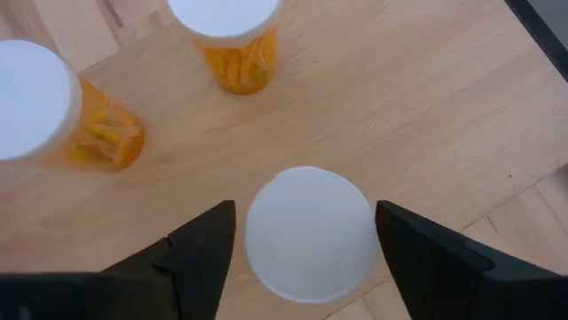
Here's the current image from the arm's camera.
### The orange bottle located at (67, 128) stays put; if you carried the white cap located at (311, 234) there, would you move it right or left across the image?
left

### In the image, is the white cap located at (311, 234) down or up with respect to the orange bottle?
down

